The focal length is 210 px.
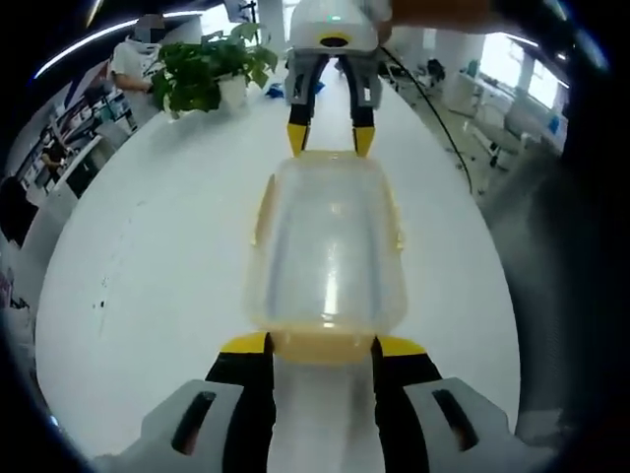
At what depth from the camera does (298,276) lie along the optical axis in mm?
208

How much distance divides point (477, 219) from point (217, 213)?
38.6cm

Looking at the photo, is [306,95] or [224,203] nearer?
[306,95]

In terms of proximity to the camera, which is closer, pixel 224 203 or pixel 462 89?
pixel 224 203

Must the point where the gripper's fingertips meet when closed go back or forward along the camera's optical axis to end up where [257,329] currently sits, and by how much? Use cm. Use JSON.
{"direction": "forward", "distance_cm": 5.5}

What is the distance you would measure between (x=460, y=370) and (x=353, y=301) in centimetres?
14.1

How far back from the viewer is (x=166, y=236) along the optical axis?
24.5cm

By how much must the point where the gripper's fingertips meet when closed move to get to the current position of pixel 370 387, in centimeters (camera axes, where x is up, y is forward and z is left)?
(-8.4, 2.2, -4.6)

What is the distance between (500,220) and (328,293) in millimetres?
313

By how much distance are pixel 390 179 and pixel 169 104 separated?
62.4 centimetres

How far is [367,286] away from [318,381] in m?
0.10

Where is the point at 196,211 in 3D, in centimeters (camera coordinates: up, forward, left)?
(3.8, 27.0, 18.7)

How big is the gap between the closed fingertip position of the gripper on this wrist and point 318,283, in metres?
0.08

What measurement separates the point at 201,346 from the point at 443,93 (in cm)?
393.2

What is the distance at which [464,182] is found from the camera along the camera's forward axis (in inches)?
11.82

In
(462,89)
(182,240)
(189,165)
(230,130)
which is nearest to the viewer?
(182,240)

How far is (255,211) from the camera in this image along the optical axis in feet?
0.85

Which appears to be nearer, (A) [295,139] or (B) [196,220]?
(A) [295,139]

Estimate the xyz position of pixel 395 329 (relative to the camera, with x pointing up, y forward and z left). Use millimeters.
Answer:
(-88, 175, -70)

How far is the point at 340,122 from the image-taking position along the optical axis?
41.3 centimetres

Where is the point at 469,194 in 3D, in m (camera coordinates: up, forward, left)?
(0.071, 0.283, -0.249)

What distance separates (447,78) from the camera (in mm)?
2123

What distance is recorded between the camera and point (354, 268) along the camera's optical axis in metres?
0.21

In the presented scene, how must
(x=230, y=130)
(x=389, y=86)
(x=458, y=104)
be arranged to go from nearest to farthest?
(x=230, y=130), (x=389, y=86), (x=458, y=104)

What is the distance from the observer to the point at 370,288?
196 mm

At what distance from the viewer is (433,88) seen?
263.5 centimetres

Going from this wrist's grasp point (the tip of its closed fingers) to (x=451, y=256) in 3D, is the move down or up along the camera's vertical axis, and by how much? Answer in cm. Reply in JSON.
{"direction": "up", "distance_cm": 2.6}
